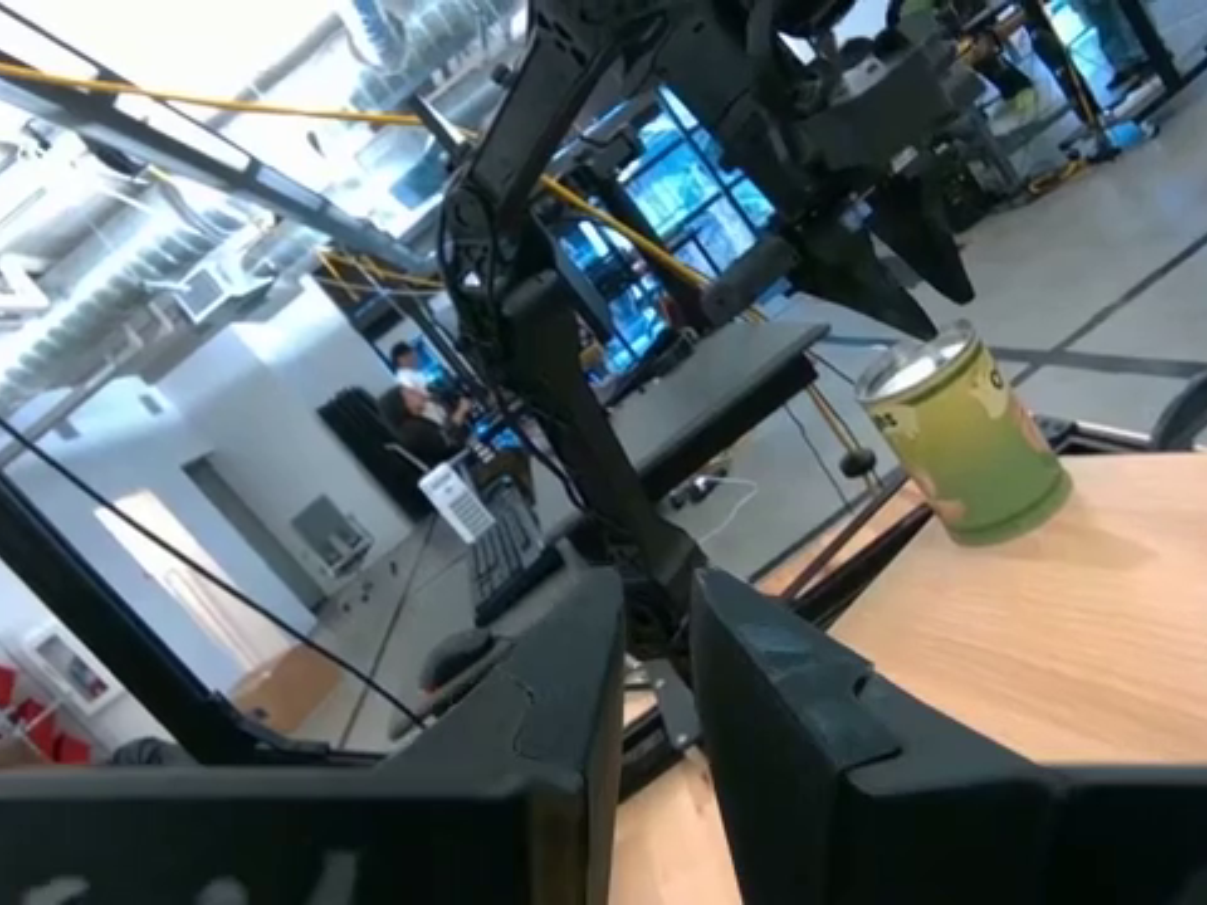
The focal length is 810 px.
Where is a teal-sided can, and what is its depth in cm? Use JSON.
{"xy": [949, 413], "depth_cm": 40.5}
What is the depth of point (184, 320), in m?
4.83
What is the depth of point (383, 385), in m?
5.09
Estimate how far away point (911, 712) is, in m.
0.07
